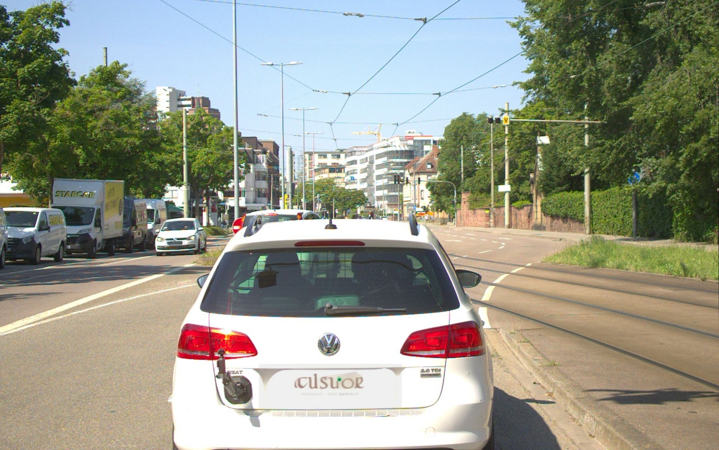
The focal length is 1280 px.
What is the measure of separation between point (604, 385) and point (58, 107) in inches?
1612

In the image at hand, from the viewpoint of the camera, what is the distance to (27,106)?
1871 inches

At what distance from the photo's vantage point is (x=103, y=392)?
1104 cm

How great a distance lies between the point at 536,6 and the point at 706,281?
28.8 m

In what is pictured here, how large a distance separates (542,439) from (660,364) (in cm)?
380

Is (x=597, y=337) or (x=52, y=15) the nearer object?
(x=597, y=337)

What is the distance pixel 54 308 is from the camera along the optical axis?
2066 cm

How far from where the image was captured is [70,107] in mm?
49400

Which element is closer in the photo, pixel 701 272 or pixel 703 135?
pixel 701 272

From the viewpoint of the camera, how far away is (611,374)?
1127 centimetres

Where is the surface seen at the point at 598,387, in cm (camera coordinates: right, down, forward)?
(196, 134, 1039)

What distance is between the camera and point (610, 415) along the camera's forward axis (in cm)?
897

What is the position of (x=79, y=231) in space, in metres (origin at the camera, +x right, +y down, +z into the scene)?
(-10.08, 0.42, 46.60)

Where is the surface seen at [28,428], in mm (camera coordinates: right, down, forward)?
(-2386, 1495, 9317)

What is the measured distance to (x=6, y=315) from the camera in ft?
63.5

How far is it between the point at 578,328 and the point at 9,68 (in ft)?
118

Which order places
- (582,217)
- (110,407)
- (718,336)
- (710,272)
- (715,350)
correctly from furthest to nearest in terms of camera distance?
(582,217) > (710,272) > (718,336) > (715,350) > (110,407)

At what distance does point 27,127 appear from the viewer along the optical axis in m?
46.6

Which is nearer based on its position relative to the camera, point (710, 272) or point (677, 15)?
point (710, 272)

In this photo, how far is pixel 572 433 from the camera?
29.4ft

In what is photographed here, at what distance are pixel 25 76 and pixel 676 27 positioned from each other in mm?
24163

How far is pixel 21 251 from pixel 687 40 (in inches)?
988

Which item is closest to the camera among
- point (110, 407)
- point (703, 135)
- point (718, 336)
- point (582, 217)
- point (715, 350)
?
point (110, 407)
